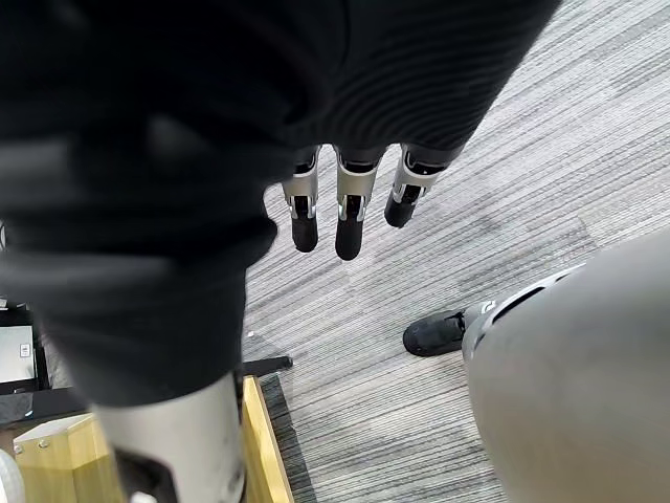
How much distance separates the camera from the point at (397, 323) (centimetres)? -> Approx. 57.3 cm
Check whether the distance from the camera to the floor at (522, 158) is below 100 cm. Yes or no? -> Yes
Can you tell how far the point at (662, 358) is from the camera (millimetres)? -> Approx. 87 mm
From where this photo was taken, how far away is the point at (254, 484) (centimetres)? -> Approx. 51.5 cm
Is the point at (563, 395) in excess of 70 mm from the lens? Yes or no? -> Yes
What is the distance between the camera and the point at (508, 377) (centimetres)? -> Approx. 14.1 cm
